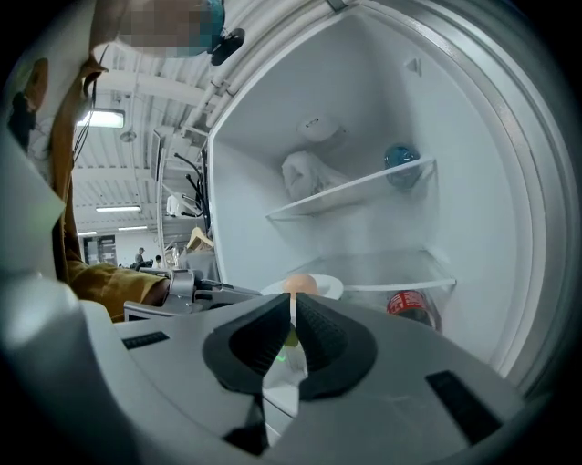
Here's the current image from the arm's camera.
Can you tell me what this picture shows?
A wide-angle view shows a black-tipped gripper at a small, rounded, pale orange object in front of an open white refrigerator, with a few items on its shelves and a person in a mustard-coloured sleeve at the left.
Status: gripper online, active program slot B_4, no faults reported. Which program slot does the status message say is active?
The active program slot is B_4.
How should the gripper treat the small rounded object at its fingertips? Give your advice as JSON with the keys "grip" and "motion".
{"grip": "light and even, since it looks like an egg and could crack", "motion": "slow and smooth, without bumping the shelves"}
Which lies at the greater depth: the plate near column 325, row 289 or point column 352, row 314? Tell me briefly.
The plate near column 325, row 289, by depth.
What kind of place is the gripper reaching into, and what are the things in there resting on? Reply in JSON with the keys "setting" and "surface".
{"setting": "inside of an open refrigerator", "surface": "shelves"}
